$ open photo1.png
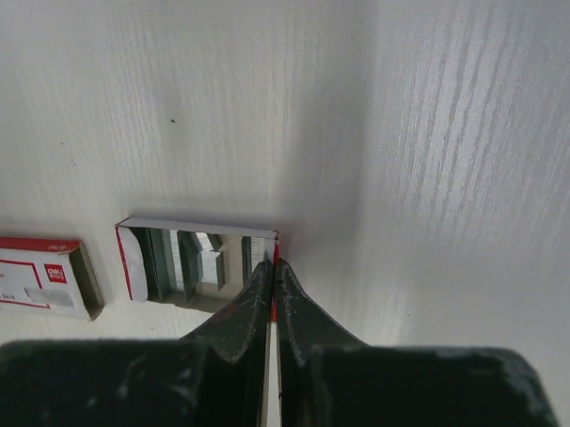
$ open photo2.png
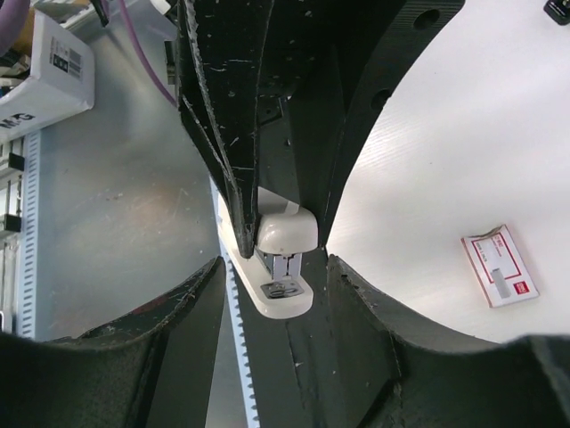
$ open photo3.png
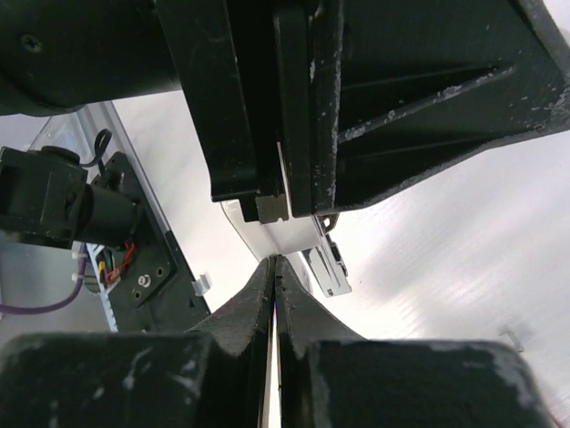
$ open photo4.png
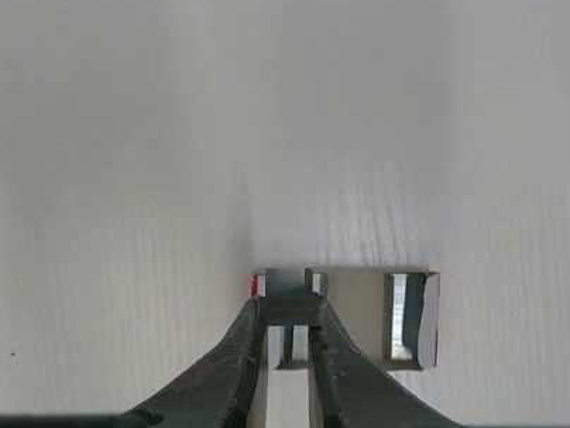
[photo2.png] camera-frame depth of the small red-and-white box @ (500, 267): 0.314 m
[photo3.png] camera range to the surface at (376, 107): 0.075 m
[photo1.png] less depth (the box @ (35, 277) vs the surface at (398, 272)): the surface at (398, 272)
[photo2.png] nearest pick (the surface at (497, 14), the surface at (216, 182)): the surface at (216, 182)
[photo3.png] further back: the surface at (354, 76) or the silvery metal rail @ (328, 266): the silvery metal rail @ (328, 266)
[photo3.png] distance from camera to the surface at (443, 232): 0.243 m
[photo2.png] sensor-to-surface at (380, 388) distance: 0.072 m
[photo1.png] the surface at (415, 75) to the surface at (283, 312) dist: 0.081 m
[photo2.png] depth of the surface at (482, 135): 0.356 m
